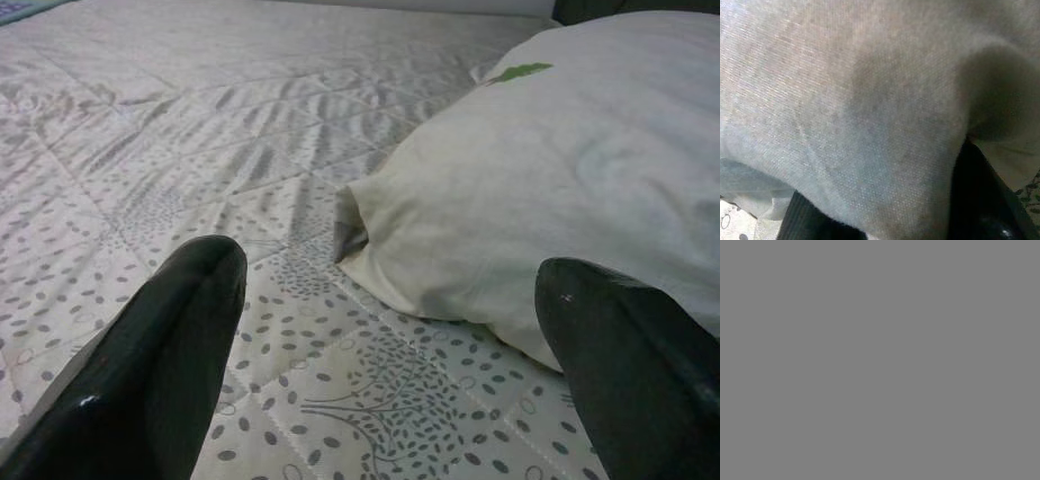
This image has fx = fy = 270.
[request] Checking: how far is the pillowcase fabric at [834, 111] from my camera right now?
[reply] Approx. 53 millimeters.
[request] Checking: how far is the spot at pixel [790, 24] from my camera right now?
[reply] Approx. 55 millimeters.
[request] Checking: how far is the spot at pixel [1002, 141] from my camera right now?
[reply] Approx. 83 millimeters.
[request] Checking: how far is the spot at pixel [726, 227] from my camera right now?
[reply] Approx. 201 millimeters.
[request] Checking: how far is the spot at pixel [892, 207] from my camera right now?
[reply] Approx. 54 millimeters.
